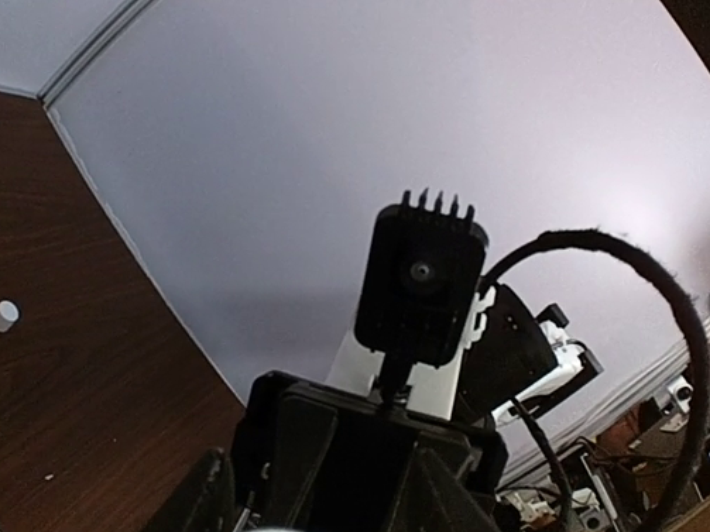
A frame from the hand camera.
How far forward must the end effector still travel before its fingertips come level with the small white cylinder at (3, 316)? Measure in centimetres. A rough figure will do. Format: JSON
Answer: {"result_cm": 25}
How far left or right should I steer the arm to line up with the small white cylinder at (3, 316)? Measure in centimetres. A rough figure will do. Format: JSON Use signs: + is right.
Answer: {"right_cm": -30}
